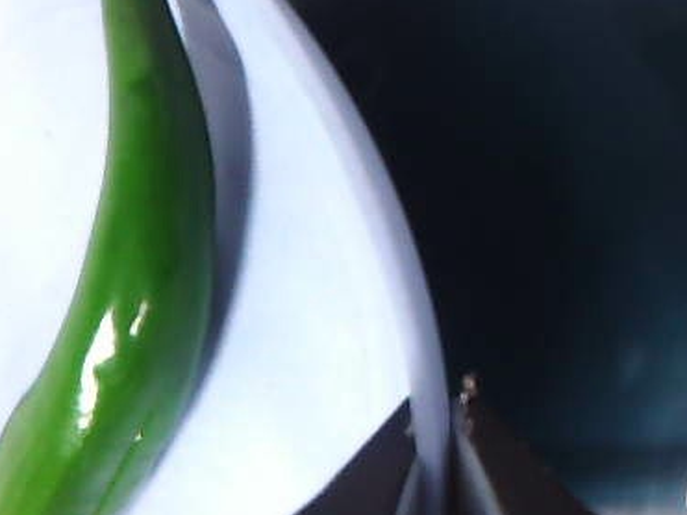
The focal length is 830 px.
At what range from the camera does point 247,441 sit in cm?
16.8

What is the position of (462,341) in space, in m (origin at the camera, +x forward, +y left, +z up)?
(0.187, -0.027, -0.019)

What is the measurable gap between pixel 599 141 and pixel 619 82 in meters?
0.012

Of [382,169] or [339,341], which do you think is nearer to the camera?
[382,169]

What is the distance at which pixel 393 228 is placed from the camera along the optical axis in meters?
0.109

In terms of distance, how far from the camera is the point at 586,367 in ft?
0.550

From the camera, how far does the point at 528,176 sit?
171 millimetres

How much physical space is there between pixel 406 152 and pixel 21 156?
3.44 inches

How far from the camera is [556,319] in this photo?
0.561ft

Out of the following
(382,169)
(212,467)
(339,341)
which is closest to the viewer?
(382,169)

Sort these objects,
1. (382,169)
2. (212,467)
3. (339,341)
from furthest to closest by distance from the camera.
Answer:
(212,467) > (339,341) > (382,169)

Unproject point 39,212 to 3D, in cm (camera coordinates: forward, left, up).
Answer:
(20.1, 6.9, 1.0)

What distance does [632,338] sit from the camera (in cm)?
16.1

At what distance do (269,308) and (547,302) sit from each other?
0.058m

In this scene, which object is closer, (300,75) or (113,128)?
(300,75)

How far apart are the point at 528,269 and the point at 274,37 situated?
0.084 m

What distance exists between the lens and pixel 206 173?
0.158 metres

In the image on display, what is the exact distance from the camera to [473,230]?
181 millimetres

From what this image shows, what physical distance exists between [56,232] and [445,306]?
0.090 meters

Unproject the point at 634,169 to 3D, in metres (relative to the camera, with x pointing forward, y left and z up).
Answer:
(0.157, -0.056, 0.017)

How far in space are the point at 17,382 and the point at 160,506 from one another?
0.186 ft

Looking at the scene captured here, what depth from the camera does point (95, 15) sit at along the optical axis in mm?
171
